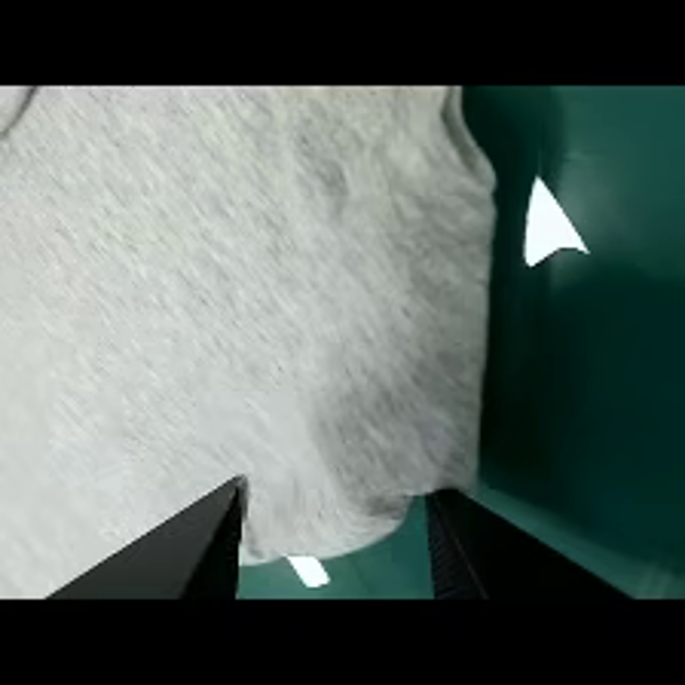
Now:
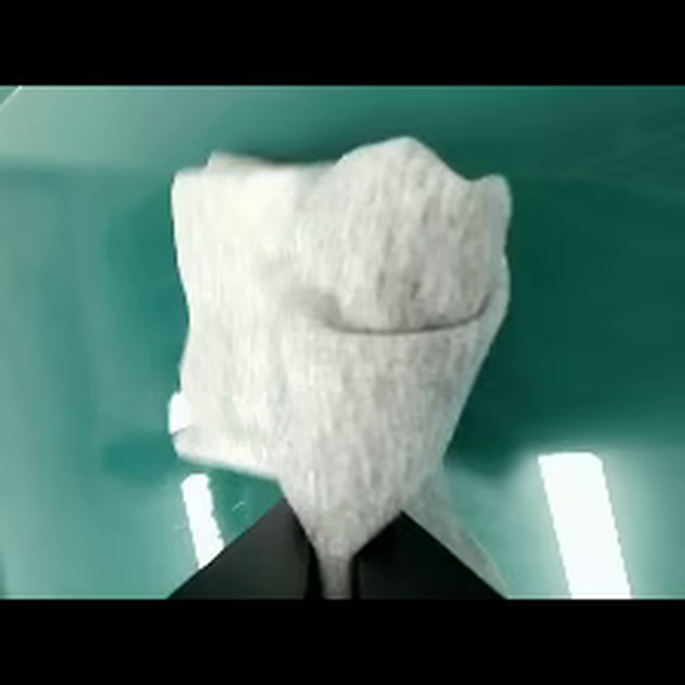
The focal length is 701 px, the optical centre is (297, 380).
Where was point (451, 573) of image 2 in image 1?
on the gripper
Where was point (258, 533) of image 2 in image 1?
on the gripper
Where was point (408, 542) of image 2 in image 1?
on the gripper
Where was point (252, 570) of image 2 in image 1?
on the gripper
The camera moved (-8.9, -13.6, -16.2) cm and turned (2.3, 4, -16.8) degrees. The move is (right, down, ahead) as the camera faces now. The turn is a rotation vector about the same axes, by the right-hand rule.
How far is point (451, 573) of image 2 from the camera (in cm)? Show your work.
In image 1: it moves with the camera, so can't triangulate
Estimated depth ≈ 13.4 cm
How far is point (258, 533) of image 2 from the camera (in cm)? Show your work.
In image 1: it moves with the camera, so can't triangulate
Estimated depth ≈ 15.6 cm
